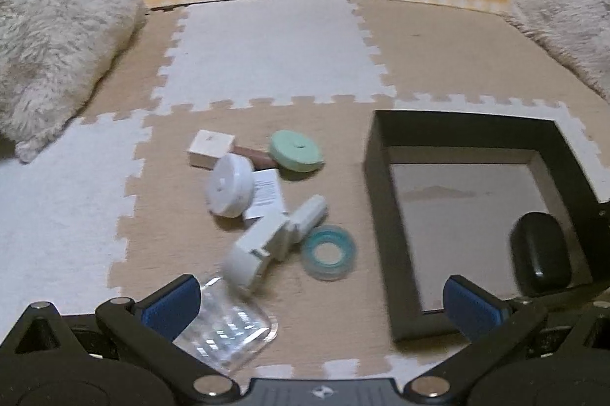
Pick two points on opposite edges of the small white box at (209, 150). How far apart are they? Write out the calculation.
Real span ~ 3.6 cm
Endpoints: (206, 168), (214, 131)
Span in the image = sqrt((214 - 206)**2 + (168 - 131)**2) = 38 px
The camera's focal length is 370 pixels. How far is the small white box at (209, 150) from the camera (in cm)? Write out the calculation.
Distance from the camera = focal length * real span / span in the image = 370 * 3.6 / 38 = 35.1 cm
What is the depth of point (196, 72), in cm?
43.8
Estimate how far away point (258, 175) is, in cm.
31.3
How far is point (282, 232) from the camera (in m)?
0.262
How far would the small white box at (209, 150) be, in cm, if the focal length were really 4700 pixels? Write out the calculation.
Distance from the camera = focal length * real span / span in the image = 4700 * 3.6 / 38 = 445.3 cm
